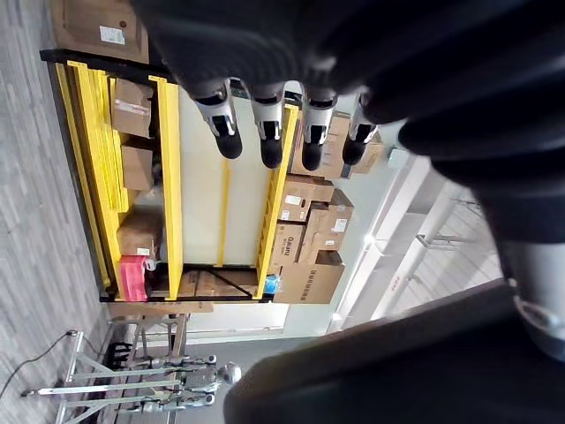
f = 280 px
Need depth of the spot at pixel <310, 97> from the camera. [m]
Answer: 0.145
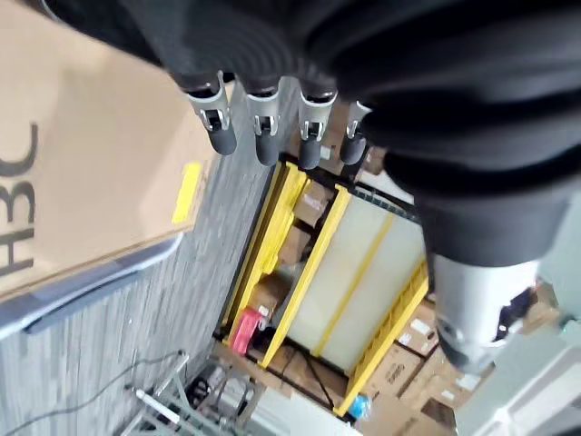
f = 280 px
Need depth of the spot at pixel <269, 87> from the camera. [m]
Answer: 0.138
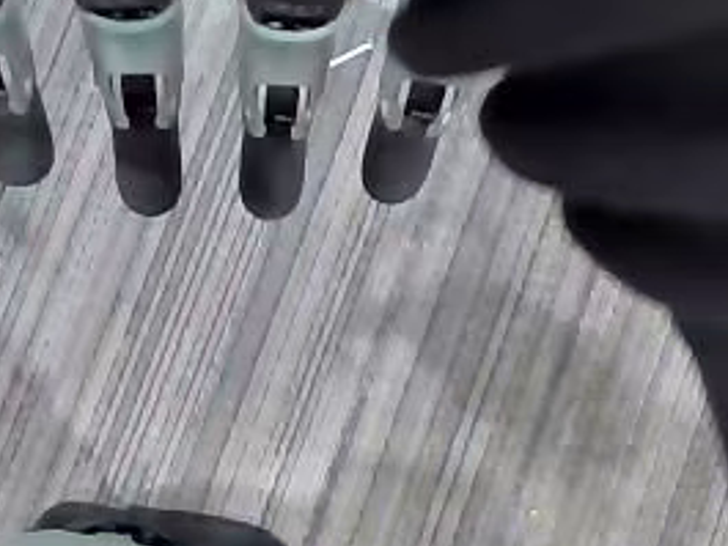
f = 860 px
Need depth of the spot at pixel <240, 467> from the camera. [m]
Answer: 0.567
